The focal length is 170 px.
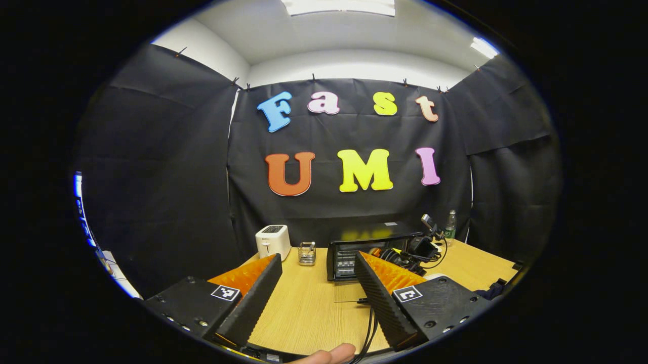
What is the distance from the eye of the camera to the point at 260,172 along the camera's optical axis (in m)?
0.916

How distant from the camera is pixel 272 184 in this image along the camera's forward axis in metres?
0.908

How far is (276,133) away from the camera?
958 millimetres

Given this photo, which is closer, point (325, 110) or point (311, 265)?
point (311, 265)

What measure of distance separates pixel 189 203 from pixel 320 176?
742mm

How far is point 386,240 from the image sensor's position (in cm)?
42.1

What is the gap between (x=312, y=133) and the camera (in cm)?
95.3

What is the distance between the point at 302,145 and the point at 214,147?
54.2 centimetres

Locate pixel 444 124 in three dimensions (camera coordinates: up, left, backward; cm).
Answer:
(50.4, -88.8, -83.3)

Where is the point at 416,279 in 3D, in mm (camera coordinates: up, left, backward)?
(-73, -65, -78)

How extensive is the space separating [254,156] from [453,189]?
4.294 ft

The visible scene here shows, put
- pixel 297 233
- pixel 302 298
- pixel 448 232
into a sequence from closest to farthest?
pixel 302 298 < pixel 448 232 < pixel 297 233

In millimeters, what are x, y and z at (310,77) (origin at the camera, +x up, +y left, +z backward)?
(1001, 96, -1031)

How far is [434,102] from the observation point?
2.805ft

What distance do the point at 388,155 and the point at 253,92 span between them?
112.1 centimetres

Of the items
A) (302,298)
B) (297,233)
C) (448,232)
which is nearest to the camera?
(302,298)

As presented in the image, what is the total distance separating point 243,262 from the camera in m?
0.856

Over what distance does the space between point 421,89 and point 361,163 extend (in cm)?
94.1

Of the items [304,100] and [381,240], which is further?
[304,100]

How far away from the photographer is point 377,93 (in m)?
0.968

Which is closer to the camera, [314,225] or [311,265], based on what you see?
[311,265]

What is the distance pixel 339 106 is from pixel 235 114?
735 mm

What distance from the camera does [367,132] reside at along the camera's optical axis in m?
0.945
